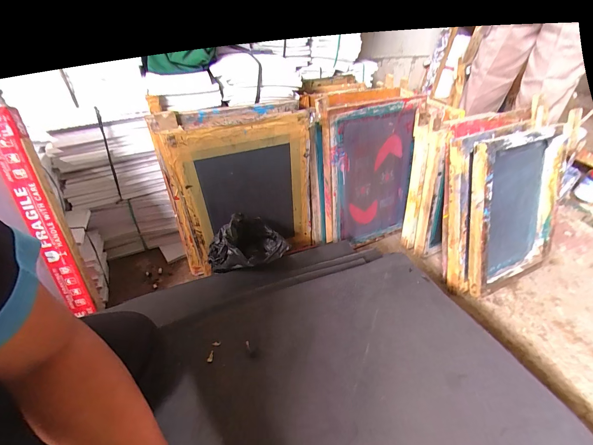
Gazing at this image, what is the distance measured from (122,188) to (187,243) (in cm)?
23.1

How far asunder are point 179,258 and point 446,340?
2.523 feet

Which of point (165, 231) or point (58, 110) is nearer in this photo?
point (58, 110)

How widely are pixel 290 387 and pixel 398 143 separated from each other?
0.715 metres

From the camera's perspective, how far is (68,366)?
12.04 inches

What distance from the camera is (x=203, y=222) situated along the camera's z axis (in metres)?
0.727

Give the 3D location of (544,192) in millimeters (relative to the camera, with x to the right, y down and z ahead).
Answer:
(741, -89, 835)

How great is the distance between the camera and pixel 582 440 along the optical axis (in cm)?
44.6

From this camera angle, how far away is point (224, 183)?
0.712 meters

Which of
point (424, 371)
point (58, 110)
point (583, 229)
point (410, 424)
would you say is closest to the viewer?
point (410, 424)

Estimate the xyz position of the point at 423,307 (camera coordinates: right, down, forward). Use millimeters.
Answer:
(291, 194, 641)

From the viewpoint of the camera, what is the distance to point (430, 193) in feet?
2.705

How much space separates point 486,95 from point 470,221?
1.720 feet

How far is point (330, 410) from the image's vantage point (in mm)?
473

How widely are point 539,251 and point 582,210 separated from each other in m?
0.448

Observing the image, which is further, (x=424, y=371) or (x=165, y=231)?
(x=165, y=231)

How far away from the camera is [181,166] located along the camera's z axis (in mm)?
634

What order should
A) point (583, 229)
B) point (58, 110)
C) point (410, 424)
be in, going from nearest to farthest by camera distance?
point (410, 424)
point (58, 110)
point (583, 229)

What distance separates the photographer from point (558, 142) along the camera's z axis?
786mm

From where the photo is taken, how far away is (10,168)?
506 mm

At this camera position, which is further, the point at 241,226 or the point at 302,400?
the point at 241,226

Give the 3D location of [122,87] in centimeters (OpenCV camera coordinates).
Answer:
(-39.9, -30.8, 63.8)

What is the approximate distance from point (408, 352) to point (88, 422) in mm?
519
